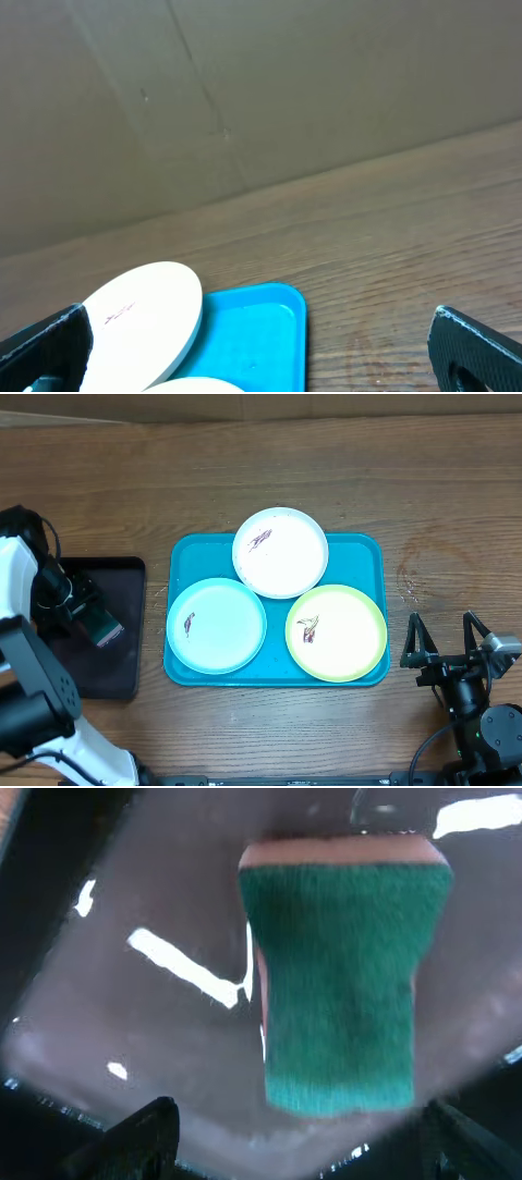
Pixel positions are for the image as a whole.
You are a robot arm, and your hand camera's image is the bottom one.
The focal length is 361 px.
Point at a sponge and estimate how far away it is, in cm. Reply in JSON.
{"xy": [344, 977], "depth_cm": 10.7}
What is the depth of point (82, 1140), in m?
0.177
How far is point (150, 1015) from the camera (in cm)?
14.7
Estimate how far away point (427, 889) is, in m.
0.094
